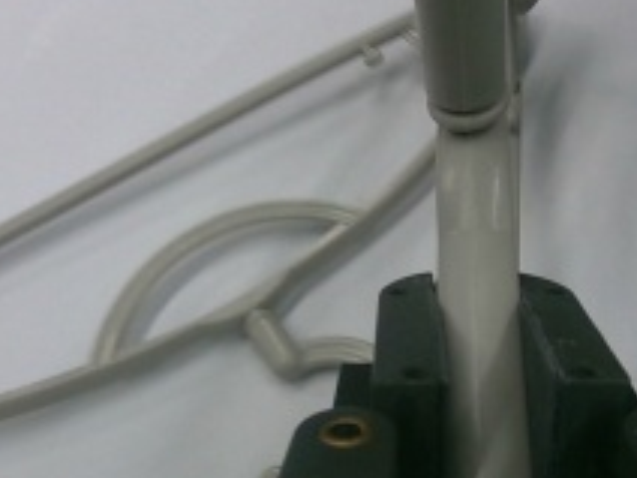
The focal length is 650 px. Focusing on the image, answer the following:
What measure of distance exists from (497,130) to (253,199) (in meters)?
0.19

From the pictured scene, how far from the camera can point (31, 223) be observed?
311 mm

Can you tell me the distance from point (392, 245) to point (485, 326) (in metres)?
0.18

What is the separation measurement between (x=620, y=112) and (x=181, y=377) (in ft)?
0.77

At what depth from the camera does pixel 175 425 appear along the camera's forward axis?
0.24 m

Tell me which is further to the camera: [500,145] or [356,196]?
[356,196]

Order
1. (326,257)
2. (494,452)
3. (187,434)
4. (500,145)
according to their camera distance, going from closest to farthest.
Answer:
(494,452), (500,145), (187,434), (326,257)

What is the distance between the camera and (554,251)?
26.1 centimetres

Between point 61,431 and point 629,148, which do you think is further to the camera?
point 629,148

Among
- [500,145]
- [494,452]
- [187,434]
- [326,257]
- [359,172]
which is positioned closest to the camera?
[494,452]

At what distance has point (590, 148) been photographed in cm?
29.2

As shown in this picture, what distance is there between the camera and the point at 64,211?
0.32 m

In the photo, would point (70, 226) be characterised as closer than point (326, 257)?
No

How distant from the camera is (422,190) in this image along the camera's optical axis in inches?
11.57

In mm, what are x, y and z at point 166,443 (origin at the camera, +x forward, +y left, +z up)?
(238, 53, -73)

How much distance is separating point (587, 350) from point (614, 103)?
26.6 cm

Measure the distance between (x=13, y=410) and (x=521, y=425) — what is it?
0.22m

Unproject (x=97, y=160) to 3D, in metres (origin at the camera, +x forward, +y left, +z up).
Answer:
(0.339, 0.105, 0.037)

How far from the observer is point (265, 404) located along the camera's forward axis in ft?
0.79

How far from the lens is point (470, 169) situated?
0.397ft

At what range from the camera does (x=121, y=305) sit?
0.28m

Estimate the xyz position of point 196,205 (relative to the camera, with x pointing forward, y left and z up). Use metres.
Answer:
(0.310, 0.054, 0.014)

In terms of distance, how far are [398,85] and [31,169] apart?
184 millimetres
